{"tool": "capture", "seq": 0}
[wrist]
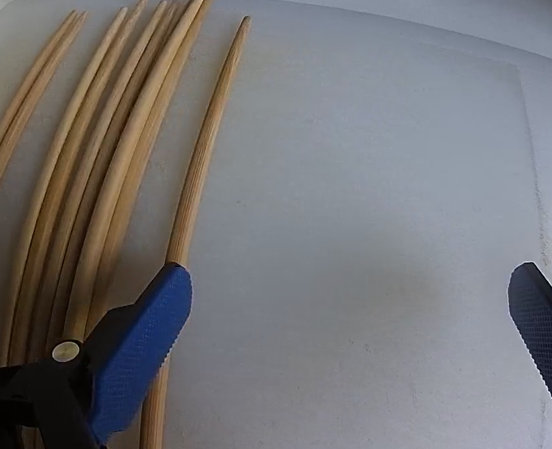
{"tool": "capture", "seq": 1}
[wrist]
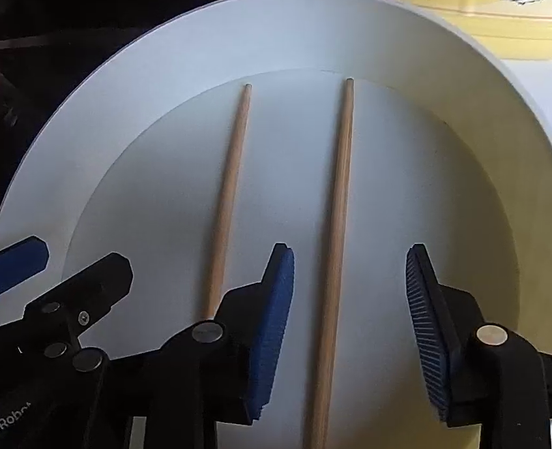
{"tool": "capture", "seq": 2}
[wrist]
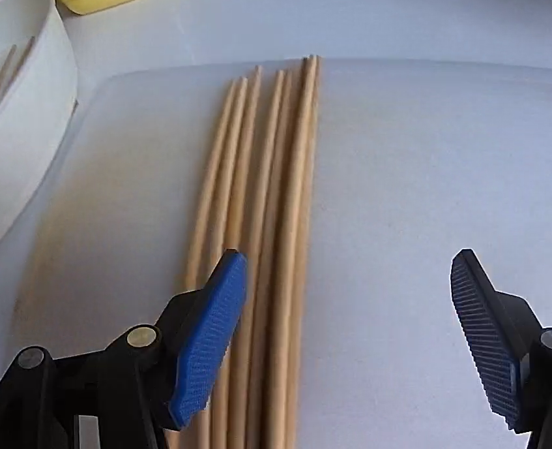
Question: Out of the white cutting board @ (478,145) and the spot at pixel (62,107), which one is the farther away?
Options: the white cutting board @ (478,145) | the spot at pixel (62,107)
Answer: the spot at pixel (62,107)

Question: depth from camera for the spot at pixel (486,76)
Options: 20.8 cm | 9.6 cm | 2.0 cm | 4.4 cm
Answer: 20.8 cm

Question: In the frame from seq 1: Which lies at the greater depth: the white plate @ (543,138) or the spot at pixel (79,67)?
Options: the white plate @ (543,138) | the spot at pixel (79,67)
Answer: the spot at pixel (79,67)

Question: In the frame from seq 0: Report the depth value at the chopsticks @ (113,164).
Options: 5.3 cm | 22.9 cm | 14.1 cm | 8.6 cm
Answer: 14.1 cm

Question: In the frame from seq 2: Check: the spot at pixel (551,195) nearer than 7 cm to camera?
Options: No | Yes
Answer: No

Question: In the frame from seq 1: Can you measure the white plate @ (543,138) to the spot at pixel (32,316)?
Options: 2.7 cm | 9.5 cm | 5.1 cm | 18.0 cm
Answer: 18.0 cm

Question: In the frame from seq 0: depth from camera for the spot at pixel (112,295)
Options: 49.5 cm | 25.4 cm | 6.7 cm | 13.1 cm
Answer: 13.1 cm

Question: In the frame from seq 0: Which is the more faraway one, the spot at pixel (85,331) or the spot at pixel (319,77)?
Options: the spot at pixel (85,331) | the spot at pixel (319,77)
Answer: the spot at pixel (319,77)

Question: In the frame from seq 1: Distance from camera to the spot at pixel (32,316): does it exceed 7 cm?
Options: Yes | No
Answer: Yes

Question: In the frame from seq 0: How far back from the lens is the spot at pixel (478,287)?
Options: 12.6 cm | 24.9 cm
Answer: 12.6 cm

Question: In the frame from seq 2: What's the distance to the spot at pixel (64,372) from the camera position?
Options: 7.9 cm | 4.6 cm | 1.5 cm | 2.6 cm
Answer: 7.9 cm

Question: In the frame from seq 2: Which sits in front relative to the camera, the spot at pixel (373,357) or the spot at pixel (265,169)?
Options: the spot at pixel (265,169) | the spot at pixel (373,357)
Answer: the spot at pixel (373,357)

